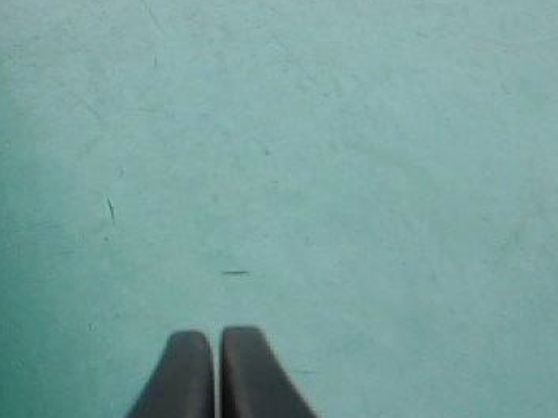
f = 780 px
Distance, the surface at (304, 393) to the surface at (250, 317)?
Roughly 31 millimeters in a straight line.
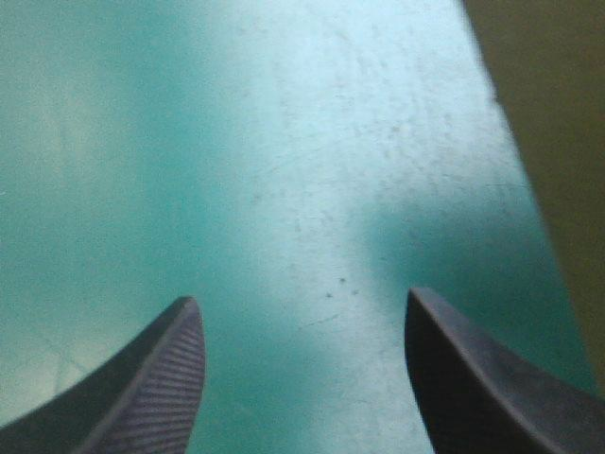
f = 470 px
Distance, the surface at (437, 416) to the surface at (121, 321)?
Roughly 245 millimeters in a straight line.
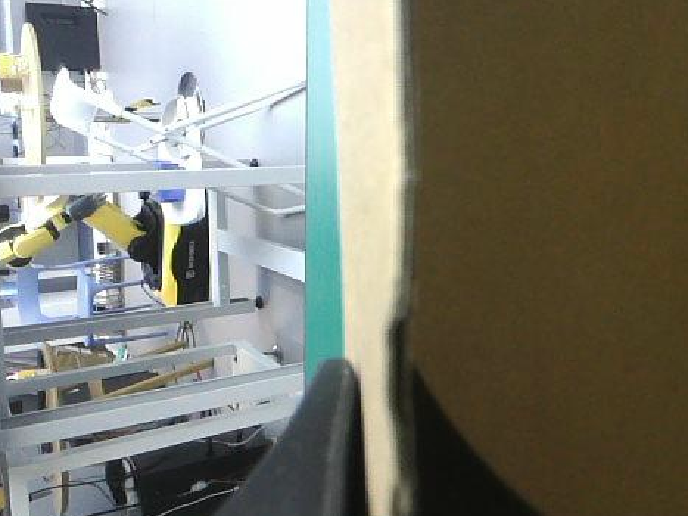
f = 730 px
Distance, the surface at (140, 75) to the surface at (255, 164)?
Roughly 1778 millimeters in a straight line.
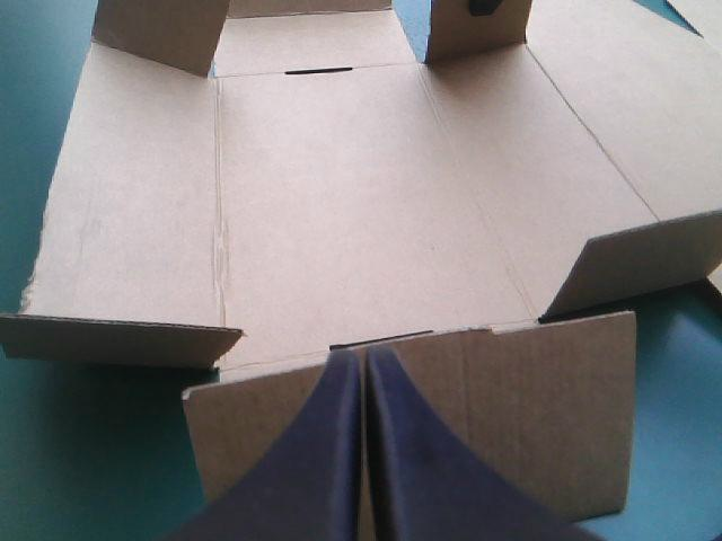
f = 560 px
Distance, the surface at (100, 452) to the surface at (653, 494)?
Roughly 263 millimeters in a straight line.
